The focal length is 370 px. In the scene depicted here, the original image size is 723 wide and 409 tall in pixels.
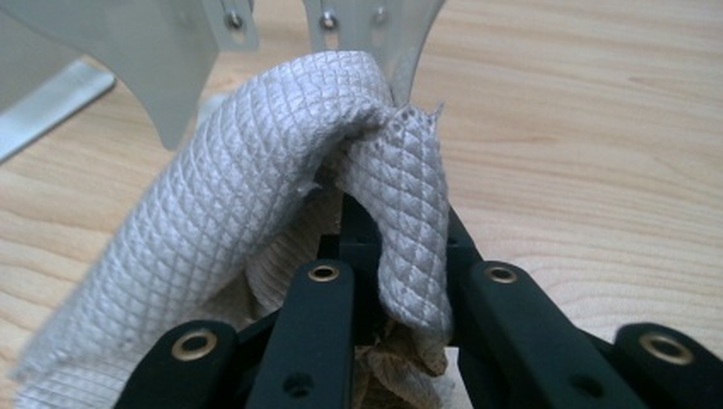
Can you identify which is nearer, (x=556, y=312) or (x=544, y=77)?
(x=556, y=312)

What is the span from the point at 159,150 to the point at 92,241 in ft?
0.178

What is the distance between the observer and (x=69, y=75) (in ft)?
0.739

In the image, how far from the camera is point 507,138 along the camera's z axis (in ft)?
0.596

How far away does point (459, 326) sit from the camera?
0.261ft

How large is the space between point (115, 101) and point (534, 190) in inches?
9.01

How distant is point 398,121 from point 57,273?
6.06 inches

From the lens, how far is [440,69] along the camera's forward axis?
0.218m

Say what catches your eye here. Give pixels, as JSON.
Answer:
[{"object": "cloth", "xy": [256, 205]}]

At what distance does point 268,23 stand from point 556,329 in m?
0.265

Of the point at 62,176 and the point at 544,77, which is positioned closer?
the point at 62,176

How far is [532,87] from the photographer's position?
8.06 inches

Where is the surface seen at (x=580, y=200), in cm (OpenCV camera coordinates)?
(9.5, -0.2, 15.9)

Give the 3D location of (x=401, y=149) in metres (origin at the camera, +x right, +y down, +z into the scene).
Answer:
(0.008, -0.012, 0.075)

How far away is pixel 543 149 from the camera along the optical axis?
177 mm

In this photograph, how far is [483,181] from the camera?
16.6cm

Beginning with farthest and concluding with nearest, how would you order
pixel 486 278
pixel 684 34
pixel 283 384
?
pixel 684 34 > pixel 486 278 > pixel 283 384

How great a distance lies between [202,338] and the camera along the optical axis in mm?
61
